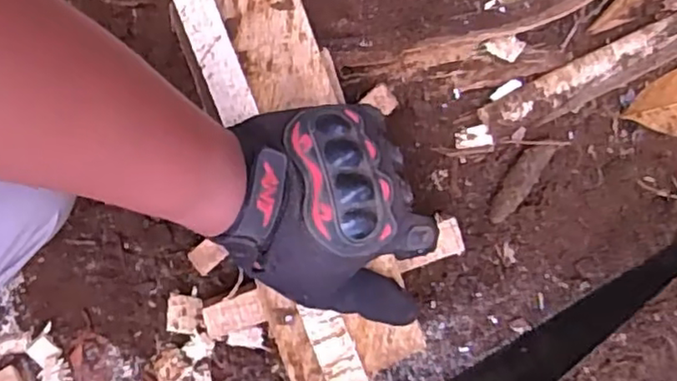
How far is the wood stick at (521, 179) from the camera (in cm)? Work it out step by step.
Opposite edges: (547, 144), (492, 224)
True span: about 7.4 cm
Span in the image = sqrt((547 - 492)^2 + (224 - 144)^2) = 97 px
Focal length: about 660 px
Depth = focal length * true span / span in the image = 660 * 7.4 / 97 = 50.4 cm
